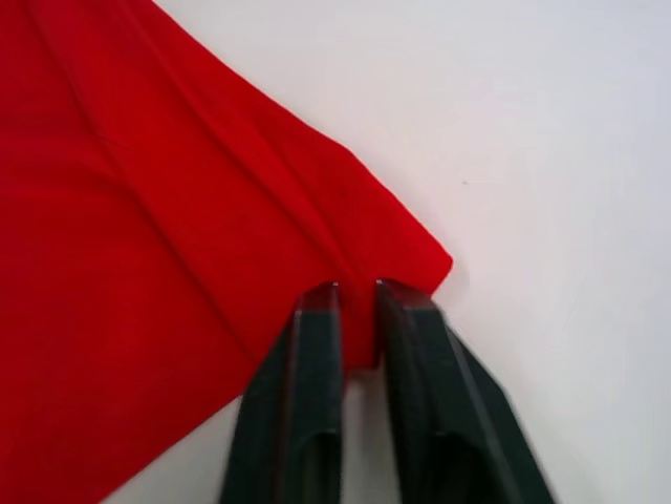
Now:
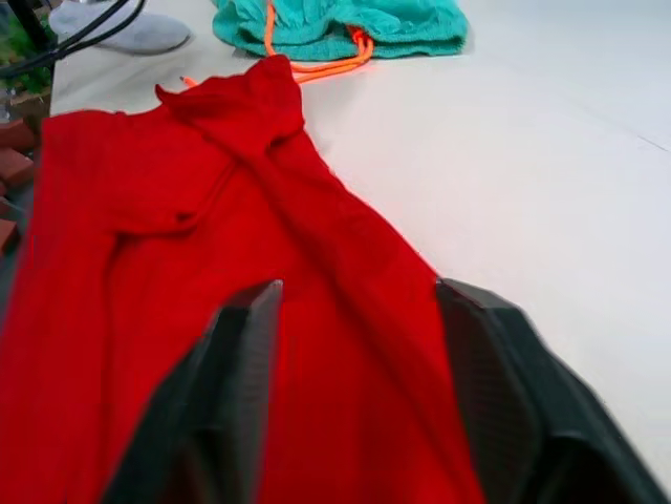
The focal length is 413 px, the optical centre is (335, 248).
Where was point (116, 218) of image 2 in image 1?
out of view
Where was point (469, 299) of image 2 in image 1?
on the gripper
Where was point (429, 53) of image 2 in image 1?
out of view
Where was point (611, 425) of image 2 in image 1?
on the gripper
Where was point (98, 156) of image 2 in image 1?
out of view
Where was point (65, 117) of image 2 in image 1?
out of view
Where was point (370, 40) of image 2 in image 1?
out of view
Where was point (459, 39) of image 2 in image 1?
out of view
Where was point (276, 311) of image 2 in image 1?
on the gripper
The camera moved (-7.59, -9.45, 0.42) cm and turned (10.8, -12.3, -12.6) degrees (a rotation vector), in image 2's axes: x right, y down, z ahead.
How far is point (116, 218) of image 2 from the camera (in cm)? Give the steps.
In image 1: out of view, so can't triangulate
Estimated depth ≈ 20.7 cm
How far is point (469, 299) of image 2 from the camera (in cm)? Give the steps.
In image 1: it moves with the camera, so can't triangulate
Estimated depth ≈ 7.9 cm
